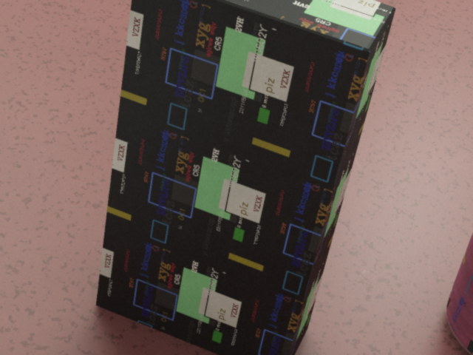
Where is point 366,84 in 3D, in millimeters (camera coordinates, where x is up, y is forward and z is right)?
(36, 469, 51)

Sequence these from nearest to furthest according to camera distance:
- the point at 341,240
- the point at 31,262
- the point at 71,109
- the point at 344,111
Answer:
1. the point at 344,111
2. the point at 31,262
3. the point at 341,240
4. the point at 71,109

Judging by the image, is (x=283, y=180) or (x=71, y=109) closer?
(x=283, y=180)

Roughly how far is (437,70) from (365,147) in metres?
0.110

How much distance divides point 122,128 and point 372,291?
177mm

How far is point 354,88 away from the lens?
17.97 inches

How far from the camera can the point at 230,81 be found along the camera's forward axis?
1.561 feet

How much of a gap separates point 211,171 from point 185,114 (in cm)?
2.8

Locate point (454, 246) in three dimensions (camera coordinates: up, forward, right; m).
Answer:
(-0.037, 0.654, 0.118)

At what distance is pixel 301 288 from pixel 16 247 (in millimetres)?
158

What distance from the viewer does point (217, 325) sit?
21.78 inches

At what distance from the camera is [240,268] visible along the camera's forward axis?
52.9 cm

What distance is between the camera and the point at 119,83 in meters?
0.724

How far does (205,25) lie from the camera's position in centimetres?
46.6

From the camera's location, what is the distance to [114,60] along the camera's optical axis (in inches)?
29.22

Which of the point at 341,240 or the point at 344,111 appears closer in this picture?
the point at 344,111

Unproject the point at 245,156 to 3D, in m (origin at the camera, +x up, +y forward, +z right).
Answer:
(0.009, 0.493, 0.004)

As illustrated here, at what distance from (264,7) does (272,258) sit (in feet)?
0.383

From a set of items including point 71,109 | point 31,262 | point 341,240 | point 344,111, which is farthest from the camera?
point 71,109

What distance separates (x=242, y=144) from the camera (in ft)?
1.610

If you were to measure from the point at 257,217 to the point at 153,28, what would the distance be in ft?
0.304

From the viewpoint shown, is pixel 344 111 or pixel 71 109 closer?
pixel 344 111

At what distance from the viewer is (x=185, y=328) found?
0.562 metres
